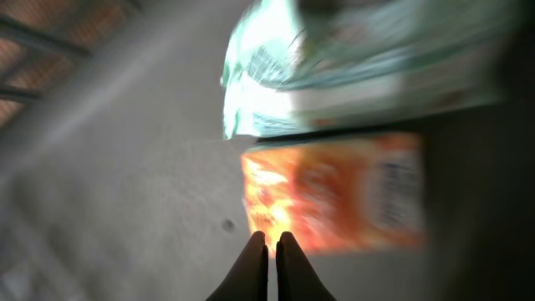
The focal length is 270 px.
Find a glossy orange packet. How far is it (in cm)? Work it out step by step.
Position in the image: (333, 189)
Edge pixels: (329, 139), (338, 252)
Size in the image = √((338 - 329)² + (252 - 139)²) = 113 px
Real size ≈ 4.9 cm
Distance from the camera = focal length × real size / size in the image = 270 × 4.9 / 113 = 11.7 cm
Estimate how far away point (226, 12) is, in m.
0.135
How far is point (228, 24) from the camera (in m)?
0.136
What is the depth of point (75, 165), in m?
0.158
